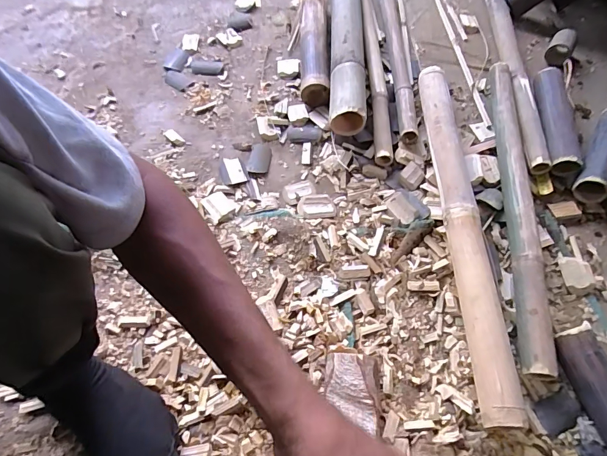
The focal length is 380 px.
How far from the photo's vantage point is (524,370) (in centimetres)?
52.4

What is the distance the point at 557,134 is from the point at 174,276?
0.788m

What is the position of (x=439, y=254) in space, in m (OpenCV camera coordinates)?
(0.227, 0.044, 0.630)

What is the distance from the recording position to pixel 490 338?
517 millimetres

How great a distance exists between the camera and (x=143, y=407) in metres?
0.467

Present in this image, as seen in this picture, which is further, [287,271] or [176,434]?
[287,271]

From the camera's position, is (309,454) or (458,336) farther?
(458,336)

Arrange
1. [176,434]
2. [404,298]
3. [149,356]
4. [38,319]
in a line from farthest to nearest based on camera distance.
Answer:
1. [404,298]
2. [149,356]
3. [176,434]
4. [38,319]

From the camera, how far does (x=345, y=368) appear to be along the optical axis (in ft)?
1.593

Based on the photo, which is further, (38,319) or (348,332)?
(348,332)

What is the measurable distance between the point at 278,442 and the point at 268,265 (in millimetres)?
355

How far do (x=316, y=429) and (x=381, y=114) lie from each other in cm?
62.8

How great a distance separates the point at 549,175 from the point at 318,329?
1.700 ft

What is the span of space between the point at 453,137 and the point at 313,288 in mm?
371

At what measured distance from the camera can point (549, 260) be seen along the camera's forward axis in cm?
63.7

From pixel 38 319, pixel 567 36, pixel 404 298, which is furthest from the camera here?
pixel 567 36

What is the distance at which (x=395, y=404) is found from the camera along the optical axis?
52.5cm

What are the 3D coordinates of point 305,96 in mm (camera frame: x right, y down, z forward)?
(3, -270, 771)

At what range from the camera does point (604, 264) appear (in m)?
0.643

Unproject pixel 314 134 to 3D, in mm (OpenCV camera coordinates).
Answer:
(23, -187, 752)

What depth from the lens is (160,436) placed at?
446 mm

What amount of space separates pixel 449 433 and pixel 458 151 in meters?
0.443

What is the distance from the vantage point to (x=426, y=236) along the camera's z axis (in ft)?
2.104
